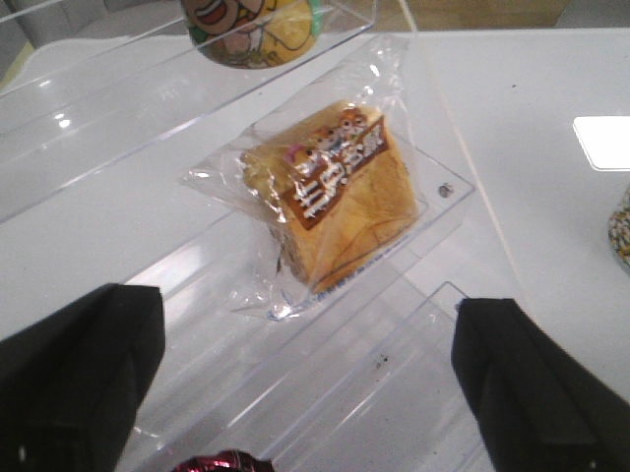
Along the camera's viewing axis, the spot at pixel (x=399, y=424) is 12.2 in out.
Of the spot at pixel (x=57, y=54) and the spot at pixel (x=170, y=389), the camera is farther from the spot at pixel (x=57, y=54).
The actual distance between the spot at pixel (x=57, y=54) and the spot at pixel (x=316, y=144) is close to 21.6 in.
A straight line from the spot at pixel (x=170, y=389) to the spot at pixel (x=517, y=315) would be 11.0 in long.
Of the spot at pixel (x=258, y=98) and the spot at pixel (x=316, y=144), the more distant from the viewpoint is the spot at pixel (x=258, y=98).
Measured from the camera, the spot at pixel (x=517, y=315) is 3.9 in away.
